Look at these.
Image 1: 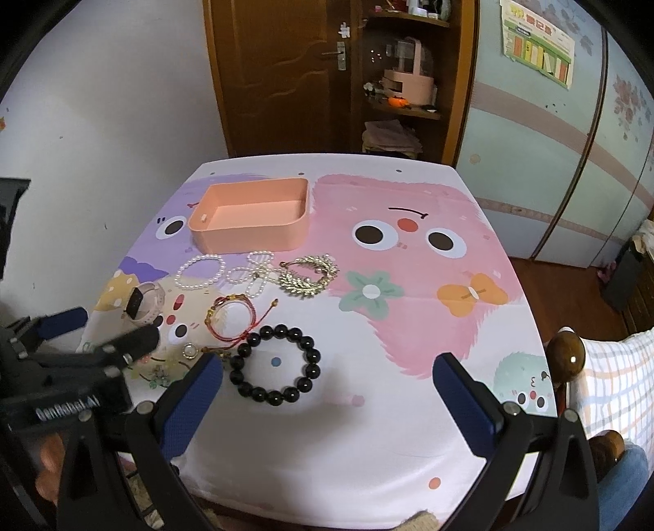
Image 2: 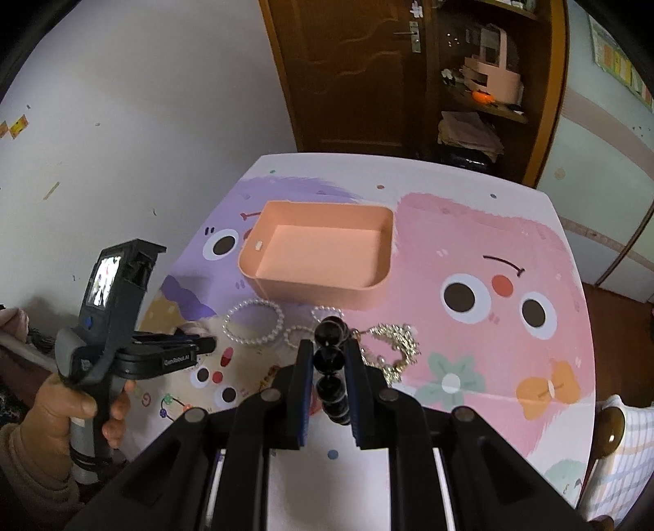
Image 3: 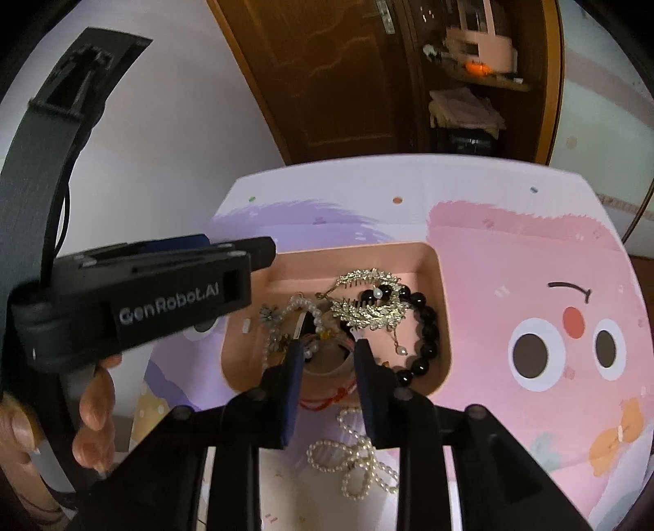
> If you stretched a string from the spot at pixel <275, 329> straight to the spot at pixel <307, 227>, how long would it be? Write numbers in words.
Fourteen centimetres
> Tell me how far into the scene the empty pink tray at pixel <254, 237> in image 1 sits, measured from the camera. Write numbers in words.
Thirty-one centimetres
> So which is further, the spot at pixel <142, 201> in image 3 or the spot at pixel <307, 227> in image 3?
The spot at pixel <142, 201> in image 3
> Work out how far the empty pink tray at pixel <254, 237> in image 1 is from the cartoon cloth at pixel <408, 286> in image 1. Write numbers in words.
Twenty-one centimetres
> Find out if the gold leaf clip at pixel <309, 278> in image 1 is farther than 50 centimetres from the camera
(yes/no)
No
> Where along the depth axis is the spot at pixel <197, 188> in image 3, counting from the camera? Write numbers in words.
Eighty-five centimetres
